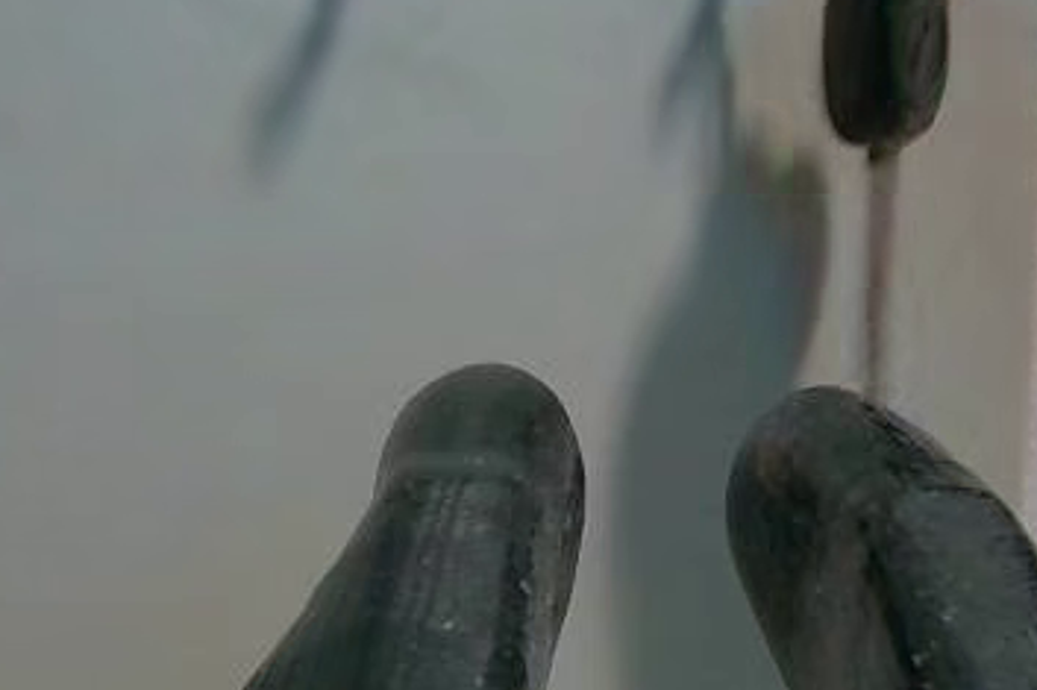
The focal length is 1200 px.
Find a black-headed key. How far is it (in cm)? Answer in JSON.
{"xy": [882, 24], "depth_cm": 16.9}
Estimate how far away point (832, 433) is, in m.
0.093
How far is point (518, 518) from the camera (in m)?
0.076
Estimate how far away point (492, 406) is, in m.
0.092
